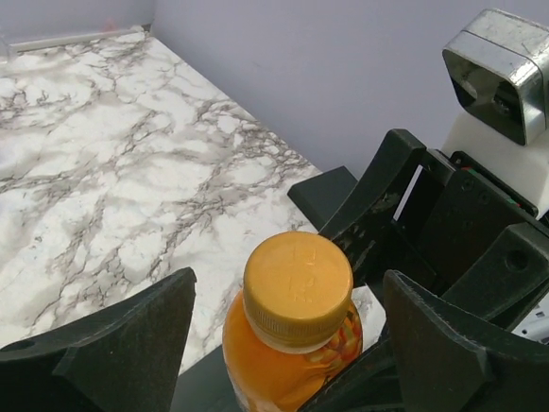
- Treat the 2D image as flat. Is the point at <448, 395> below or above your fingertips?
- Below.
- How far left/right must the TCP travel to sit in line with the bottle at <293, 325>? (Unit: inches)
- 0.1 inches to the right.
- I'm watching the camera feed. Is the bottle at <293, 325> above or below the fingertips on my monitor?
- Below.
